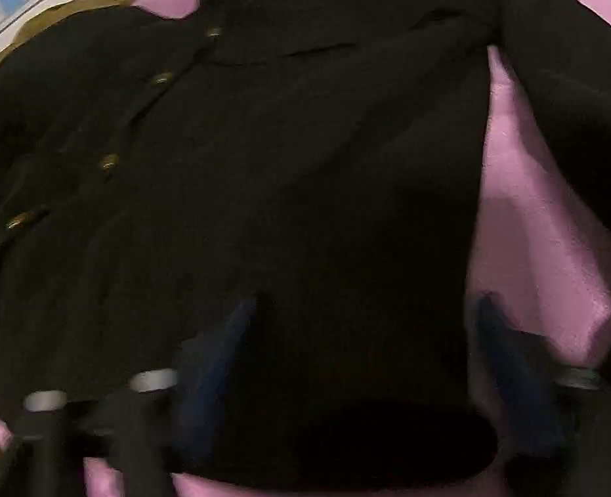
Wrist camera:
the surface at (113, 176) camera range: 238 millimeters
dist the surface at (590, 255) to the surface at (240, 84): 230 millimeters
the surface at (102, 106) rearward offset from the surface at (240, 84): 56 millimeters
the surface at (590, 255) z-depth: 119 millimeters
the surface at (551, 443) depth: 60 millimeters
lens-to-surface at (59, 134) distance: 311 millimeters
